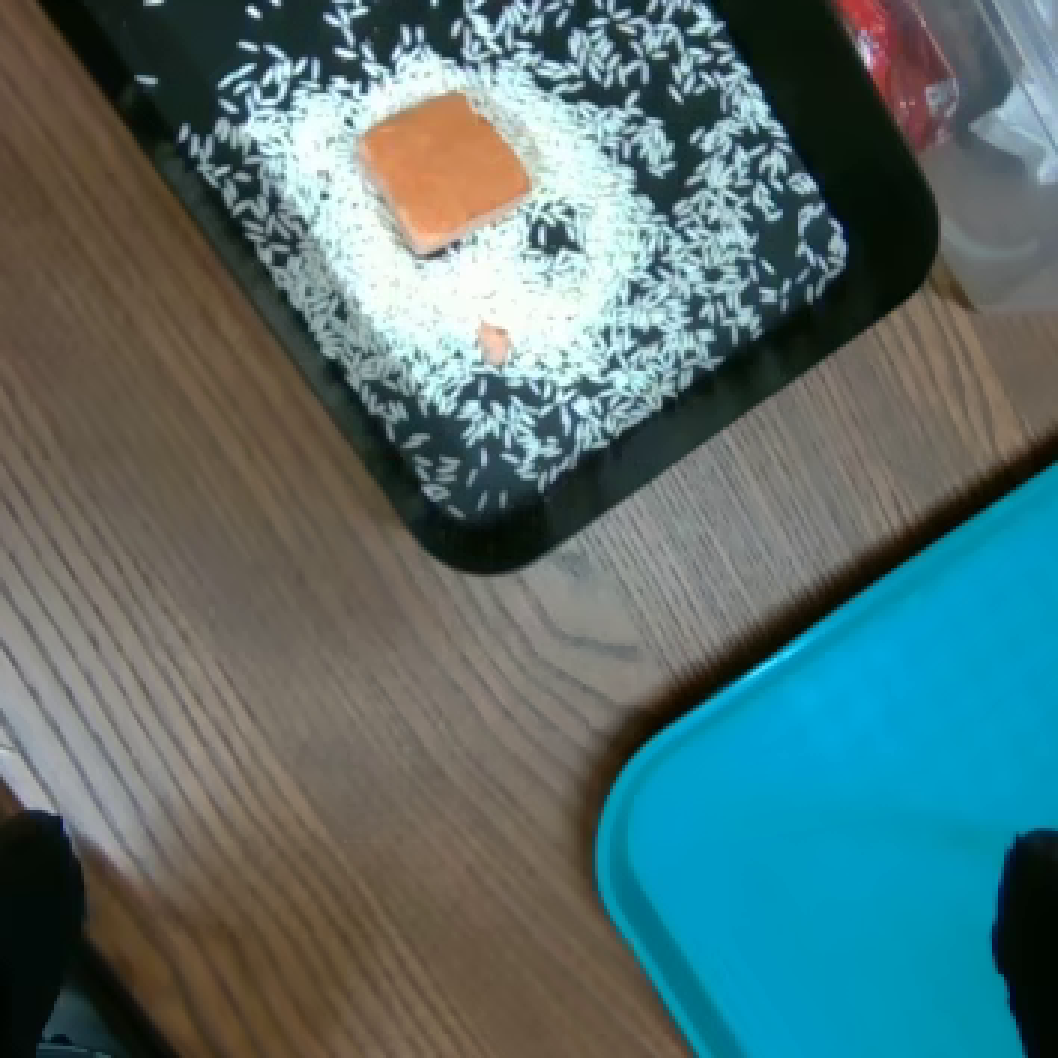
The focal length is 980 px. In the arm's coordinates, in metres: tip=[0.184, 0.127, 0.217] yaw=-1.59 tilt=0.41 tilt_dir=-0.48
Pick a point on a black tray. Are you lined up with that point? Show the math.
Black tray: pixel (156, 76)
Going straight down, the gripper lands at: (407, 560)
Offset right in the picture ≈ -0.075 m
Offset up in the picture ≈ 0.146 m
Picture right, in the arm's axes = (cos(yaw), sin(yaw)) = (cos(-1.59), sin(-1.59)) = (-0.019, -1.000)
Picture up, in the arm's axes = (-sin(yaw), cos(yaw)) = (1.000, -0.019)
Move = offset right × picture right + offset up × picture up = -0.075 × (-0.019, -1.000) + 0.146 × (1.000, -0.019) = (0.147, 0.072) m
Goal = tip + move = (0.184, 0.127) + (0.147, 0.072) = (0.331, 0.199) m
Distance to move = √(0.147² + 0.072²) = 0.164 m
Lined up (within 0.02 m)? 0.164 ≥ 0.02, so no
